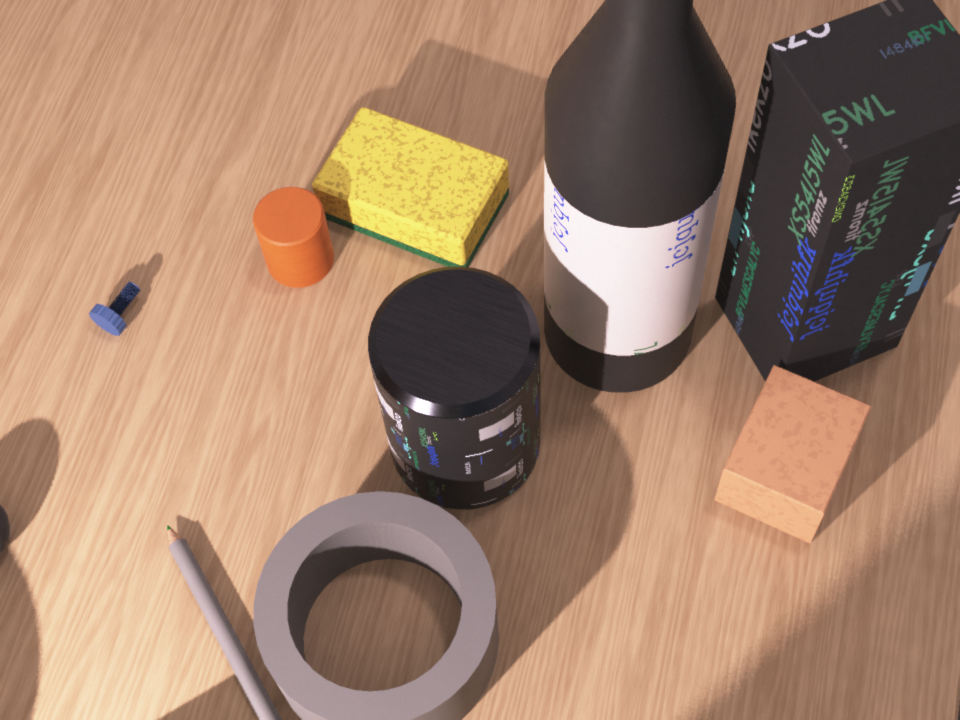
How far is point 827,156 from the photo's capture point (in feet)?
1.793

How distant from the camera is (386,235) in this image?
2.455 ft

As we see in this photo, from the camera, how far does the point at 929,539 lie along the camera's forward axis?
667mm

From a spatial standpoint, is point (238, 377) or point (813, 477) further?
point (238, 377)

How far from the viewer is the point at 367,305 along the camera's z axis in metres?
0.739

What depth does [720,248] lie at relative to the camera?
0.747m

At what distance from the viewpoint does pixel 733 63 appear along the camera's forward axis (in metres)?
0.804

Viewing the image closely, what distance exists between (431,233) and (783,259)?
0.188 metres

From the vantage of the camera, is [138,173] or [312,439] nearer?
[312,439]

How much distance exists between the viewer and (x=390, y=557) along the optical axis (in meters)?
0.671

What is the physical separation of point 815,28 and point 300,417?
0.313m

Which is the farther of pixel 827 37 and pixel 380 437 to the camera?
pixel 380 437

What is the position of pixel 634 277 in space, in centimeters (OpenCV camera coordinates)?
(6.7, -3.6, 61.1)

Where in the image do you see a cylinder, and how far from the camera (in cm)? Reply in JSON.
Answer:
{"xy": [294, 236], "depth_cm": 71.0}

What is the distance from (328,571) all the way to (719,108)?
0.911ft

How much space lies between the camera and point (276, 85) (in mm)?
810

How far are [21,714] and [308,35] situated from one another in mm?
410

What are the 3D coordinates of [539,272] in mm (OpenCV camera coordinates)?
(31, -46, 744)
